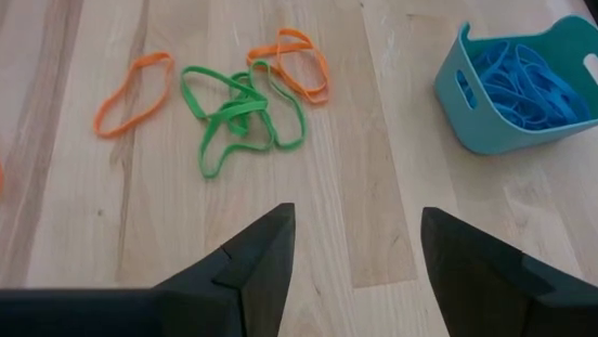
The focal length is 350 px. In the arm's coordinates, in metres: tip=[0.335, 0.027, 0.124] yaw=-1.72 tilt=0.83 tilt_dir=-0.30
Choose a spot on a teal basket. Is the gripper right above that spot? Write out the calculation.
Teal basket: at (486, 133)
Spot straight below the gripper: (309, 276)
Offset right in the picture ≈ 0.126 m
Offset up in the picture ≈ 0.101 m
Picture right, in the arm's axes = (cos(yaw), sin(yaw)) = (cos(-1.72), sin(-1.72)) = (-0.149, -0.989)
Picture up, in the arm's axes = (-sin(yaw), cos(yaw)) = (0.989, -0.149)
Move = offset right × picture right + offset up × picture up = 0.126 × (-0.149, -0.989) + 0.101 × (0.989, -0.149) = (0.081, -0.140) m
Goal = tip + move = (0.335, 0.027) + (0.081, -0.140) = (0.416, -0.113) m
Length of the move = √(0.081² + (-0.140)²) = 0.162 m
Lined up (within 0.02 m)? 0.162 ≥ 0.02, so no
